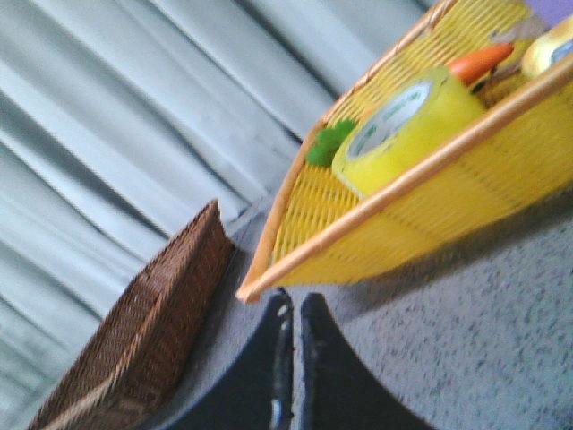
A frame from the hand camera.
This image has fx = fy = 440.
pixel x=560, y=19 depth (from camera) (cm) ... 28.5
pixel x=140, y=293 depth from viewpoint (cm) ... 70.8
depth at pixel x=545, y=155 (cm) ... 19.3
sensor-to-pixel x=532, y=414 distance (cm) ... 15.7
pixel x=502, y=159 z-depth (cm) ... 19.2
